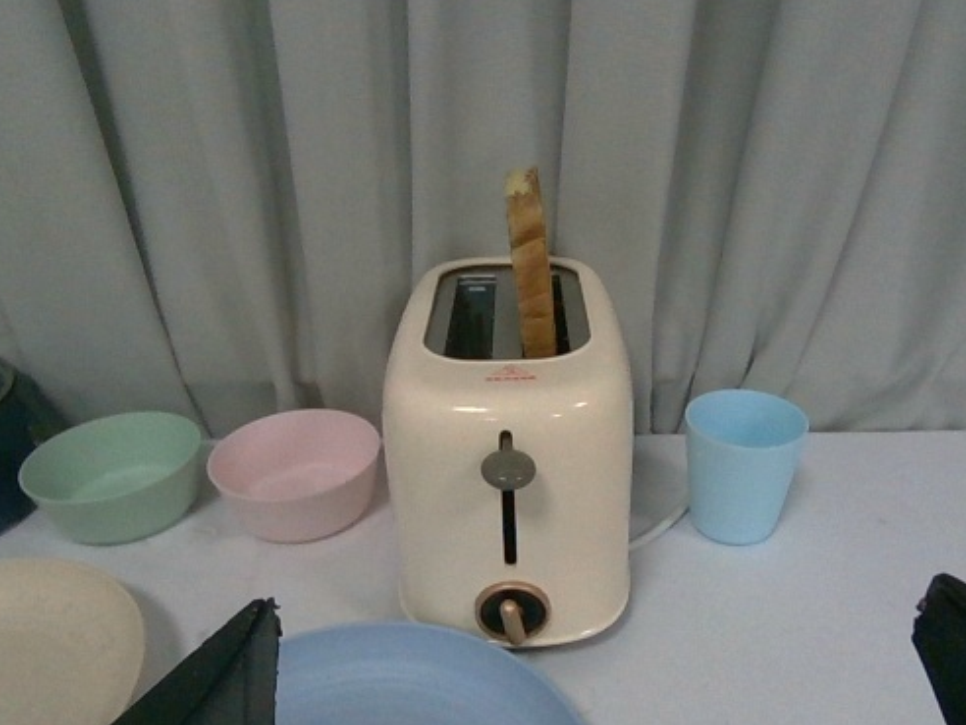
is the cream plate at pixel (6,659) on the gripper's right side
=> No
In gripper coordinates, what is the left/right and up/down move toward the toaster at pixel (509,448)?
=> 0.6 cm to the left, then 11.8 cm down
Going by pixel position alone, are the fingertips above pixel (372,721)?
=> Yes
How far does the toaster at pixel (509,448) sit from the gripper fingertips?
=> 25.8 cm
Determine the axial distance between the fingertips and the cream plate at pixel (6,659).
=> 23.2 cm
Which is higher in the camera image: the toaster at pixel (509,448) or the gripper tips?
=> The toaster at pixel (509,448)
